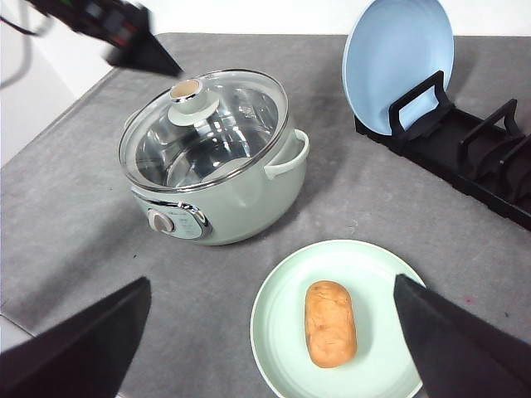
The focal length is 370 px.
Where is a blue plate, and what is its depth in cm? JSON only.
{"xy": [401, 41], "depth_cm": 54.9}
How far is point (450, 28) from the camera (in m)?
0.550
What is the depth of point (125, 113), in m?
0.842
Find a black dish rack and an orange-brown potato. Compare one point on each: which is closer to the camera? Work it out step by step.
Black dish rack: at (484, 157), depth ≈ 49.4 cm
Orange-brown potato: at (328, 318), depth ≈ 38.1 cm
Compare the depths: 38.1 < 49.4
Closer: orange-brown potato
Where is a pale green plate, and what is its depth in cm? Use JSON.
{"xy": [380, 372], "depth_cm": 38.4}
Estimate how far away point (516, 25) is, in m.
0.666
